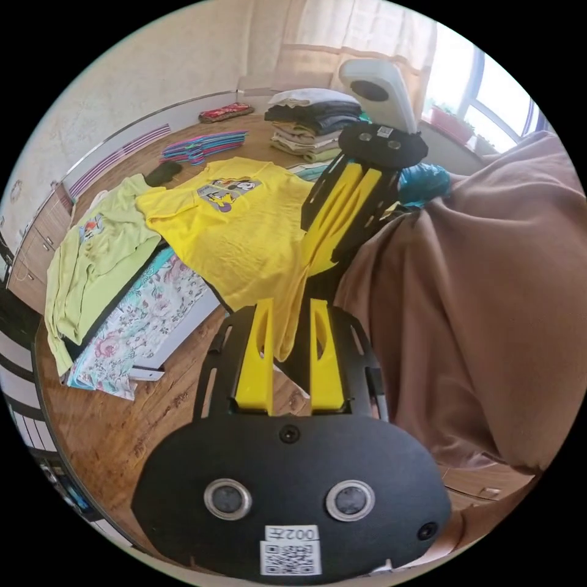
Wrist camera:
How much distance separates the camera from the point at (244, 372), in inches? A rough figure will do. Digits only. 3
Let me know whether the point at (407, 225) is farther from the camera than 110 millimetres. Yes
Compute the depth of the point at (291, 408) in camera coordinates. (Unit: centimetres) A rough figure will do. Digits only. 80
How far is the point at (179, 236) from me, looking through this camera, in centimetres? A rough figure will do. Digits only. 37
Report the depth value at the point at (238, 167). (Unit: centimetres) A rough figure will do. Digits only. 55
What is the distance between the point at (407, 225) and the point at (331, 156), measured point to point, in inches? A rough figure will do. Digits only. 32
